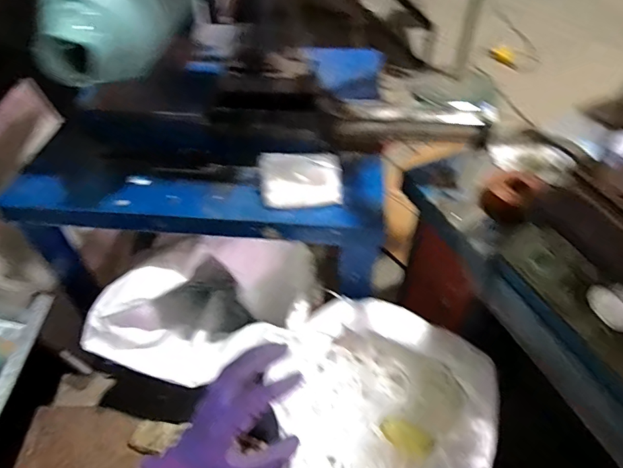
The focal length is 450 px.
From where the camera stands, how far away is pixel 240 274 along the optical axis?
0.876 metres

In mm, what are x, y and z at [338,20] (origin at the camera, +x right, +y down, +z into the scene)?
(126, -1017, 2158)

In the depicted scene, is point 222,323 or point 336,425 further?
point 222,323

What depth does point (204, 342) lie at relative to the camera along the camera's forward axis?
0.969 m

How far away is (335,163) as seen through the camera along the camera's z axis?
0.758 meters

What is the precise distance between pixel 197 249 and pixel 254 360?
42.5 cm

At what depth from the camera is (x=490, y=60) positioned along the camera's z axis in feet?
7.621

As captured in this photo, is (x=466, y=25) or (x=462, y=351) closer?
(x=462, y=351)

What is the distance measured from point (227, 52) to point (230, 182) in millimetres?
277

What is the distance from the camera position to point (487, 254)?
2.526 ft

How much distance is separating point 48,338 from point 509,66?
2309 mm

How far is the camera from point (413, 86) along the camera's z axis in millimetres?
2229

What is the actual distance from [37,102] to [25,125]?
69mm

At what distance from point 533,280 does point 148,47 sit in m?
0.653

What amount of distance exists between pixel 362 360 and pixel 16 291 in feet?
2.518

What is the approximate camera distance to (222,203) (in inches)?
29.10

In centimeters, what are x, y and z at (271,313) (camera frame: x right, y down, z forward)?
(-8.3, 16.4, 93.3)

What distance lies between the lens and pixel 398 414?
0.767m

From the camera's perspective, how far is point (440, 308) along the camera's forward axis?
38.10 inches

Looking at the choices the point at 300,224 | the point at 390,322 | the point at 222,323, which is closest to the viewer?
the point at 300,224

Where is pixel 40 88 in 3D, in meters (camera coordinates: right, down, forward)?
(-0.739, -0.396, 1.205)

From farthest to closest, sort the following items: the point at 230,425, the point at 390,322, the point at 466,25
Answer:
the point at 466,25, the point at 390,322, the point at 230,425

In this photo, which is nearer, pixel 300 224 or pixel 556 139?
pixel 300 224
